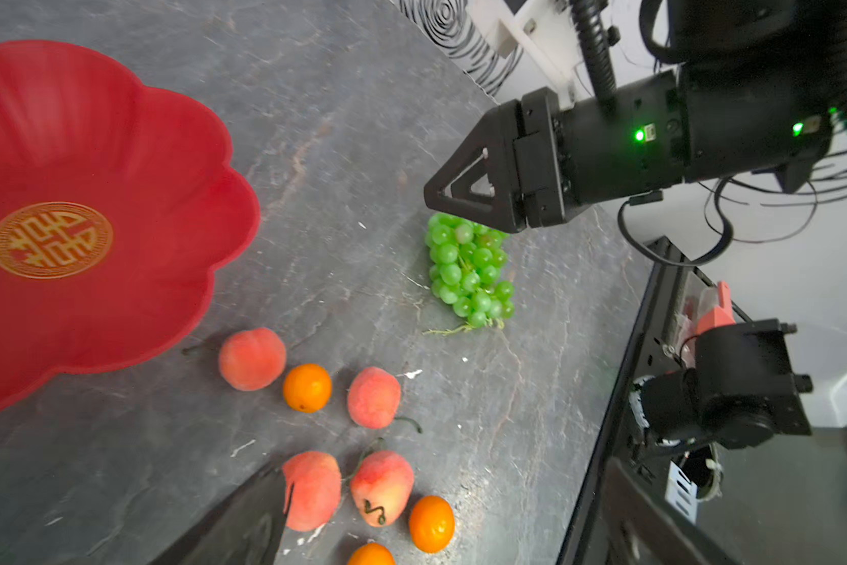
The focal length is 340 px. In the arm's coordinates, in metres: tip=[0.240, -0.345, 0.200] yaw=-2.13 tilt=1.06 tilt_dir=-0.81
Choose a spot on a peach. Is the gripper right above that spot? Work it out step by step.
Peach: at (312, 471)
Where the gripper would land: (340, 489)
Offset right in the picture ≈ -0.024 m
Offset up in the picture ≈ 0.008 m
Picture right, in the arm's axes = (cos(yaw), sin(yaw)) = (cos(-2.13), sin(-2.13)) = (-0.531, -0.848)
Picture up, in the arm's axes = (-sin(yaw), cos(yaw)) = (0.848, -0.531)
Move = offset right × picture right + offset up × picture up = -0.024 × (-0.531, -0.848) + 0.008 × (0.848, -0.531) = (0.020, 0.016) m
Goal = tip + move = (0.240, -0.345) + (0.020, 0.016) = (0.260, -0.329) m
Length of the move = √(0.020² + 0.016²) = 0.026 m
Lined up (within 0.02 m)? 0.026 ≥ 0.02, so no
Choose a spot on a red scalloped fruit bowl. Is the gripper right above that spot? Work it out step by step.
Red scalloped fruit bowl: at (108, 207)
Where the gripper would land: (340, 489)
Offset right in the picture ≈ -0.202 m
Offset up in the picture ≈ 0.176 m
Picture right, in the arm's axes = (cos(yaw), sin(yaw)) = (cos(-2.13), sin(-2.13)) = (-0.531, -0.848)
Picture up, in the arm's axes = (-sin(yaw), cos(yaw)) = (0.848, -0.531)
Move = offset right × picture right + offset up × picture up = -0.202 × (-0.531, -0.848) + 0.176 × (0.848, -0.531) = (0.257, 0.078) m
Goal = tip + move = (0.240, -0.345) + (0.257, 0.078) = (0.497, -0.267) m
Length of the move = √(0.257² + 0.078²) = 0.269 m
Lined up (within 0.02 m)? 0.269 ≥ 0.02, so no
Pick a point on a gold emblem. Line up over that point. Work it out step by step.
Gold emblem: at (51, 241)
Where the gripper would land: (340, 489)
Offset right in the picture ≈ -0.222 m
Offset up in the picture ≈ 0.141 m
Picture right, in the arm's axes = (cos(yaw), sin(yaw)) = (cos(-2.13), sin(-2.13)) = (-0.531, -0.848)
Picture up, in the arm's axes = (-sin(yaw), cos(yaw)) = (0.848, -0.531)
Move = offset right × picture right + offset up × picture up = -0.222 × (-0.531, -0.848) + 0.141 × (0.848, -0.531) = (0.237, 0.113) m
Goal = tip + move = (0.240, -0.345) + (0.237, 0.113) = (0.477, -0.232) m
Length of the move = √(0.237² + 0.113²) = 0.263 m
Lined up before the move (within 0.02 m)? 0.263 ≥ 0.02, so no
